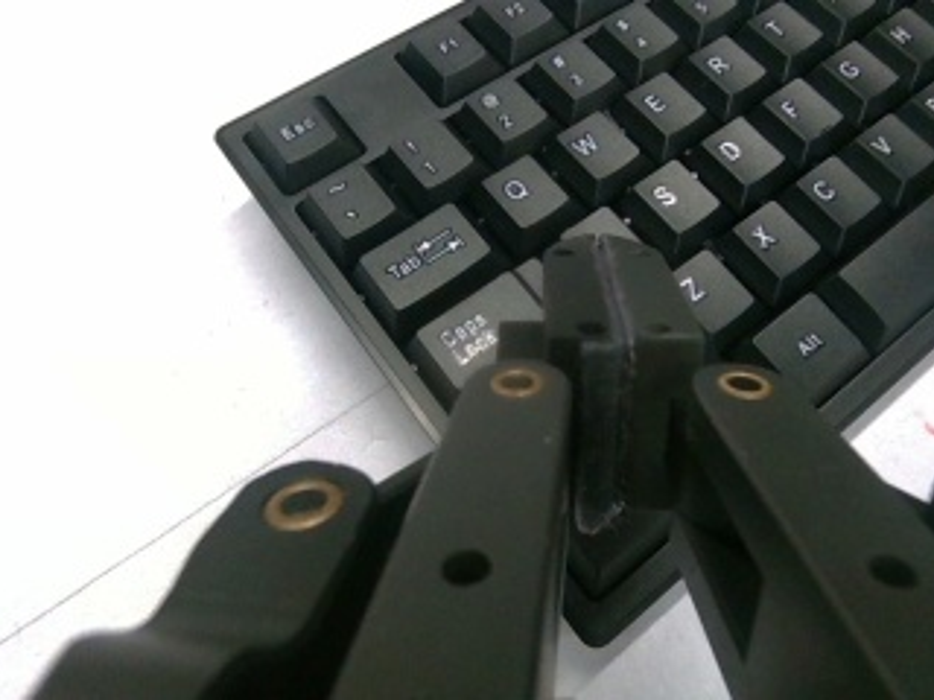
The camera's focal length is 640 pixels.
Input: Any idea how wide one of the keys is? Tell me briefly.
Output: Something like 0.017 m.
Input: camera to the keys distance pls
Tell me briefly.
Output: Close to 0.131 m.
